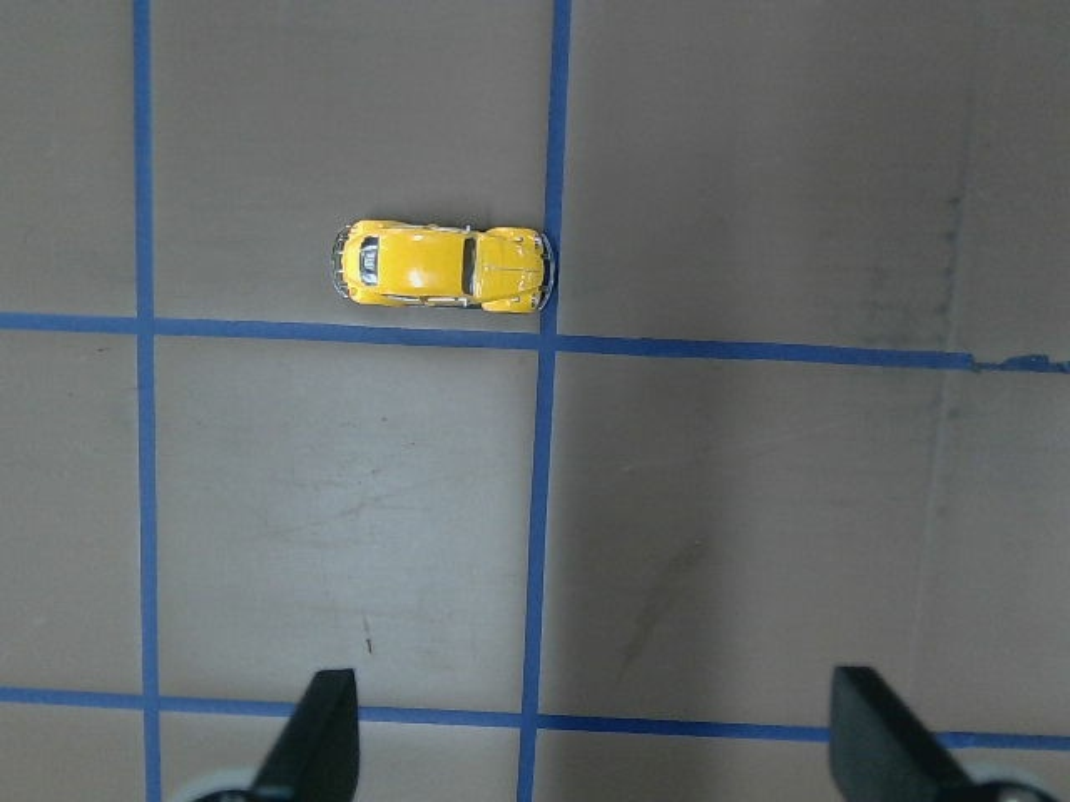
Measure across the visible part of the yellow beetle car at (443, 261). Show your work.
Real size ≈ 4.4 cm
Edges: (441, 307), (445, 227)
Size in the image = √((445 - 441)² + (307 - 227)²) = 80 px
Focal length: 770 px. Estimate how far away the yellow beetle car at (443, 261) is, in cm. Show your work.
Depth = focal length × real size / size in the image = 770 × 4.4 / 80 = 42.4 cm
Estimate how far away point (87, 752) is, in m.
0.500
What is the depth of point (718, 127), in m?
0.446
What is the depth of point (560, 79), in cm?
44.4
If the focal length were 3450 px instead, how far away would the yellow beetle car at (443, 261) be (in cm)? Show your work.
Depth = focal length × real size / size in the image = 3450 × 4.4 / 80 = 189.8 cm
